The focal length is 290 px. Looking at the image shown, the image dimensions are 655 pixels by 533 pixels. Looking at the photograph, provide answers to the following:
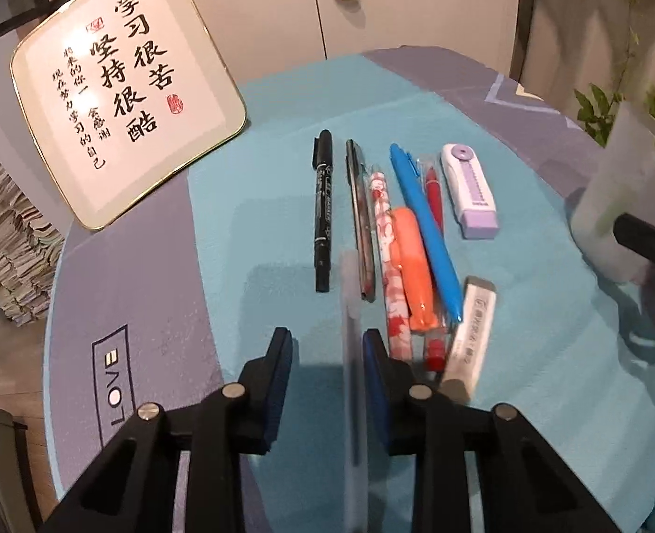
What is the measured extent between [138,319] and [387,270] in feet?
0.502

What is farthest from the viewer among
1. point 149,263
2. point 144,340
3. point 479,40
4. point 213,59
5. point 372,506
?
point 479,40

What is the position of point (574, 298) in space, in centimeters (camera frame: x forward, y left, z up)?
(11.9, -14.1, -1.8)

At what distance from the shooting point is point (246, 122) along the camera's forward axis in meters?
0.239

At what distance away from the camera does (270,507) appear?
3.58 inches

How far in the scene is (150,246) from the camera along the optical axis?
0.183 meters

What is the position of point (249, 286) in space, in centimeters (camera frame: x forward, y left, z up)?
(15.4, 4.3, -1.1)

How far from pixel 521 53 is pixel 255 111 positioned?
2.674 feet

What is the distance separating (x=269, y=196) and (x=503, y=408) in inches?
7.02

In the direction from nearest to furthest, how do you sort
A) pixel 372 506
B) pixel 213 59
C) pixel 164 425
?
pixel 164 425 → pixel 372 506 → pixel 213 59

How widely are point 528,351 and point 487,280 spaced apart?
0.142ft

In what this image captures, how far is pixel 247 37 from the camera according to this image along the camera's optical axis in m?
0.397

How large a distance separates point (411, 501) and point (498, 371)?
0.230 feet

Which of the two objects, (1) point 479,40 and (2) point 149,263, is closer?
(2) point 149,263

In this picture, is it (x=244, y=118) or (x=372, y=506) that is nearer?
(x=372, y=506)

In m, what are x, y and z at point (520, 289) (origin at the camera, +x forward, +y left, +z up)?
(0.129, -0.104, -0.012)

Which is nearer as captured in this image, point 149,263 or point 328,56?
point 149,263

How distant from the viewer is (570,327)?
4.38 inches

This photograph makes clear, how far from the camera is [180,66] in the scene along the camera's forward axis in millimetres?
185

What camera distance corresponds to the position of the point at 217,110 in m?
0.220

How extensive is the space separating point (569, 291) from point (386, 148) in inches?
6.33

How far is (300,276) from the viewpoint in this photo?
153mm

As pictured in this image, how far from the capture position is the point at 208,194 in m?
0.202
